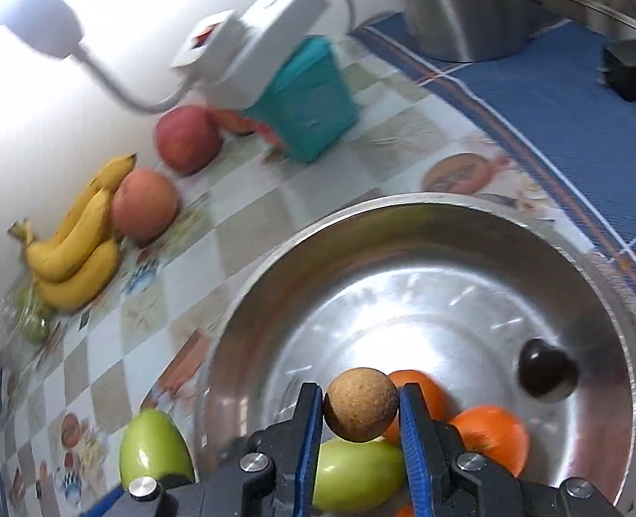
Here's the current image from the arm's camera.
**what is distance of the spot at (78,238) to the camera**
About 340 millimetres.

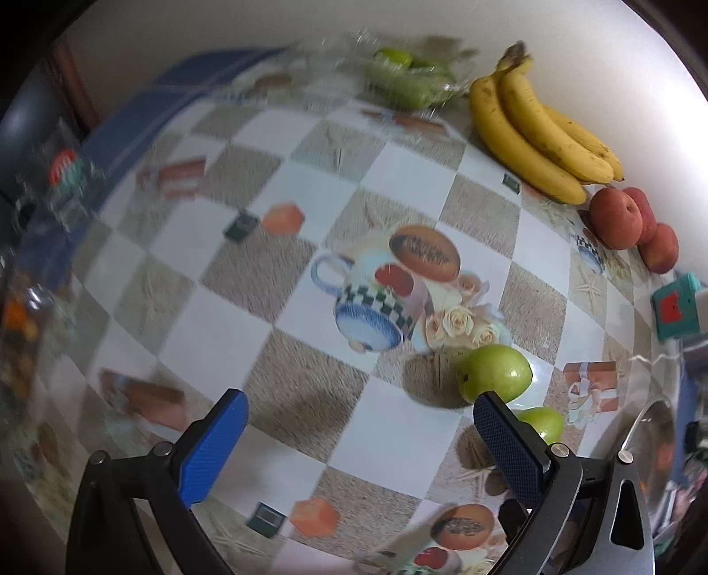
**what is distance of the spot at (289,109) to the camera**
About 214 millimetres.

